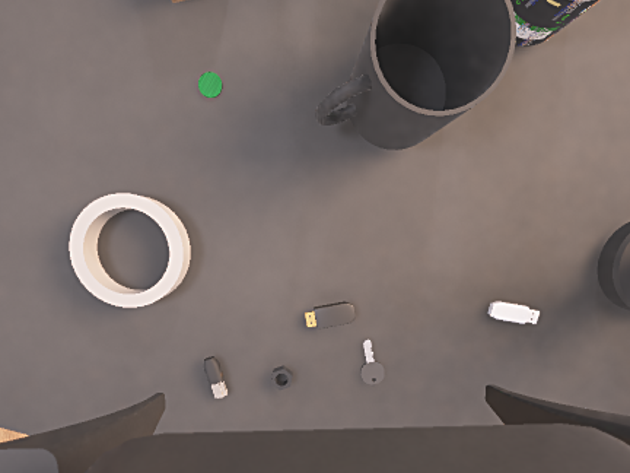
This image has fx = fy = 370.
- Could you say whether the USB stick or the key is closer to the end effector tips? Tell me briefly.
- The key is the nearer one.
- Could you say whether the coin or the plug at x=215, y=377 is closer to the end effector tips? Tell me briefly.
- The plug is the nearer one.
- Could you say whether the roll of tape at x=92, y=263 or the plug at x=330, y=316 is closer to the end effector tips? Tell me briefly.
- The plug is the nearer one.
- Could you say whether the spot at x=556, y=313 or the nut is closer to the end effector tips? Tell me briefly.
- The nut is the nearer one.
